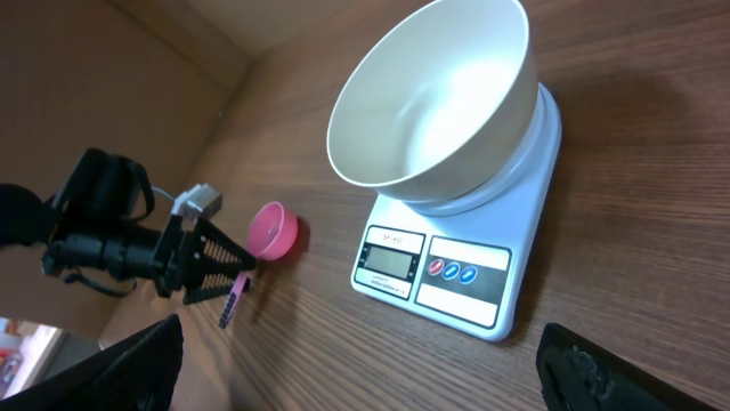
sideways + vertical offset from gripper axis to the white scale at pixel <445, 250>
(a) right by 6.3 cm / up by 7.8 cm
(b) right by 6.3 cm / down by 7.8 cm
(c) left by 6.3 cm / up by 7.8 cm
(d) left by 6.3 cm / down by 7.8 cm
b
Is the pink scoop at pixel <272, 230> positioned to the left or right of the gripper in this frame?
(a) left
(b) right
a
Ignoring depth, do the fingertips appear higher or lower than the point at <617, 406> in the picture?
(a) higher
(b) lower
a
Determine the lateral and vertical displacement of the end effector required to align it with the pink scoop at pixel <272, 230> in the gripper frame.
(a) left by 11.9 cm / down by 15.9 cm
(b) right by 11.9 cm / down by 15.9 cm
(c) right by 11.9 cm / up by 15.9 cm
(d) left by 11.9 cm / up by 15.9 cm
a
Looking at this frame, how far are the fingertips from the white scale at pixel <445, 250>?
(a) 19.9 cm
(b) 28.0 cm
a
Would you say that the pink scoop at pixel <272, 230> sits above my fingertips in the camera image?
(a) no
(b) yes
b
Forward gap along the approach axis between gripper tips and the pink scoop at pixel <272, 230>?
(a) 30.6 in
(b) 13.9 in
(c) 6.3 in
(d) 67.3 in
b
